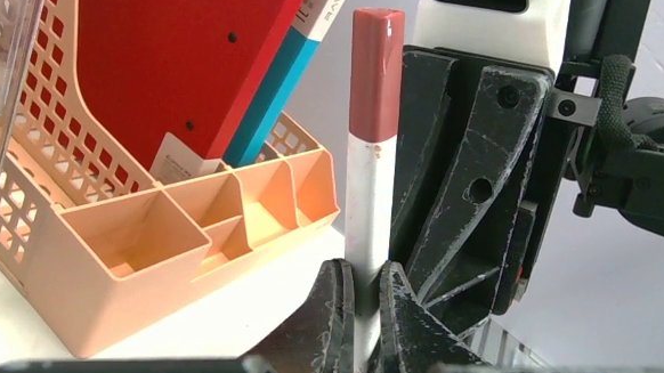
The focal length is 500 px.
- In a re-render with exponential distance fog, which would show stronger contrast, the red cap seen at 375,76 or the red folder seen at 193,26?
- the red cap
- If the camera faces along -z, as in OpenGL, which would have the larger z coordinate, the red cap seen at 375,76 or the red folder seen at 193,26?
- the red cap
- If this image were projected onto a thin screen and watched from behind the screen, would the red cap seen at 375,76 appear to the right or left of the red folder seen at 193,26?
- left
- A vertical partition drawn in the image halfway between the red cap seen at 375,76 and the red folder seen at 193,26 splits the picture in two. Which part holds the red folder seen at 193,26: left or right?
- left
